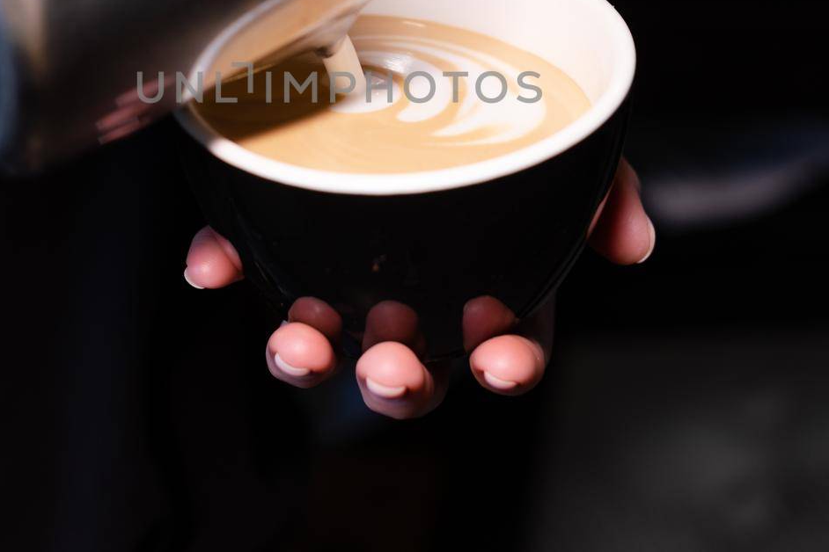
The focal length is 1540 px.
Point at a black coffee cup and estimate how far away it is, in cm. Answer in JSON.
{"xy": [452, 204], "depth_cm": 33.0}
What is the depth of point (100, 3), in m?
0.286
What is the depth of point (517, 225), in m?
0.342
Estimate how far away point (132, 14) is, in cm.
29.0
